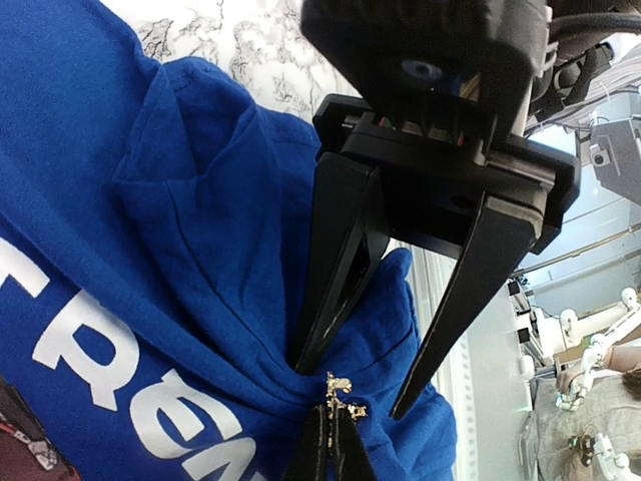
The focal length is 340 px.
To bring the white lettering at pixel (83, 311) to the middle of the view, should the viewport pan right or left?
left
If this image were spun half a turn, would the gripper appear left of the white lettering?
yes
